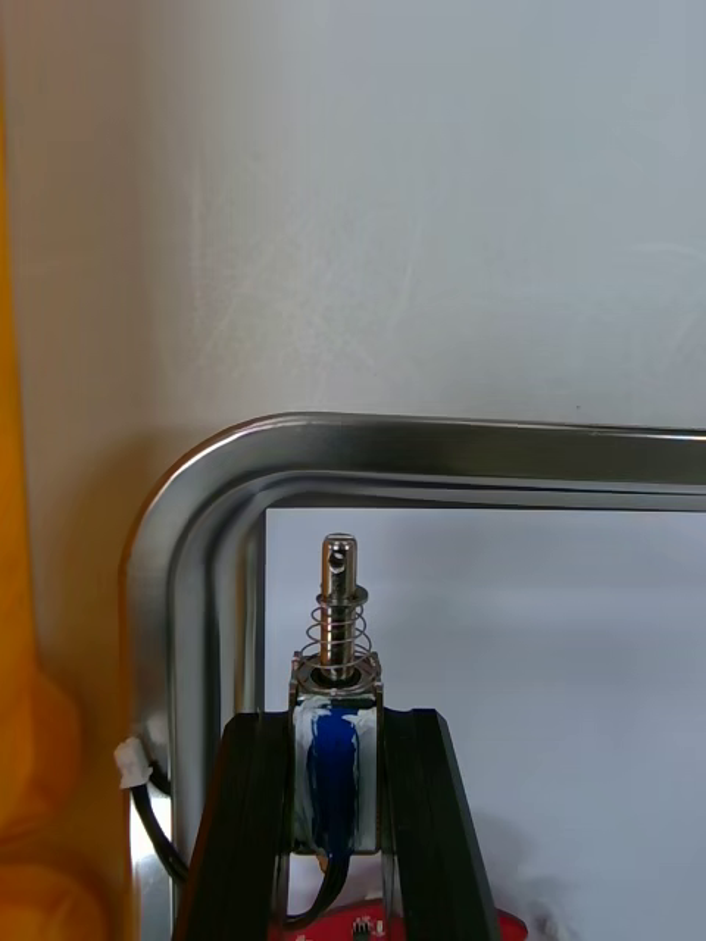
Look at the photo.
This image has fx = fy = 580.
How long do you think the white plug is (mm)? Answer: Somewhere around 11 mm.
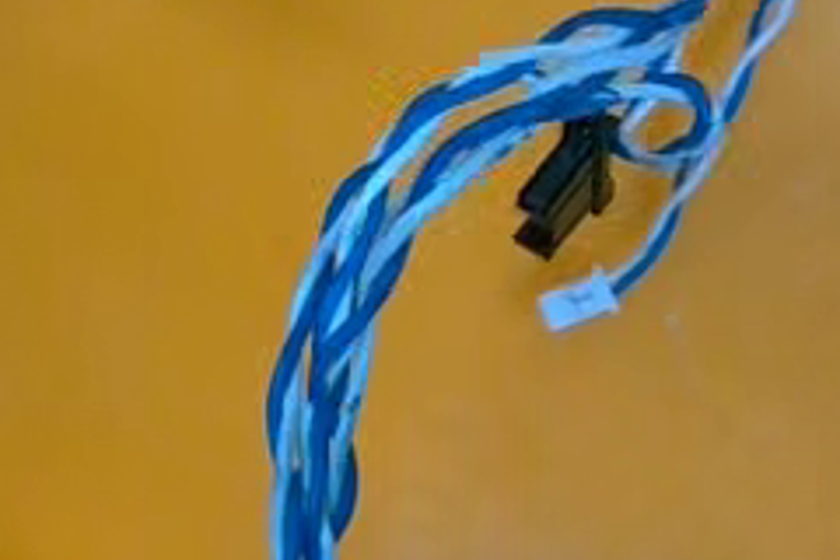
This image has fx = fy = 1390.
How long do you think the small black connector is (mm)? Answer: Somewhere around 19 mm.
